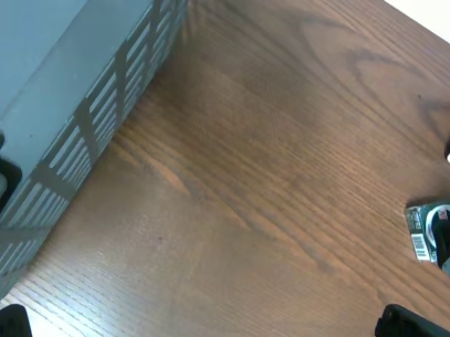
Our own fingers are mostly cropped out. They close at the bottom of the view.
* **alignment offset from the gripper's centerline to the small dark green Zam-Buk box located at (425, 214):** right by 25.6 centimetres / down by 12.3 centimetres
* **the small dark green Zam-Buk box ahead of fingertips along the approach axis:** 28.8 centimetres
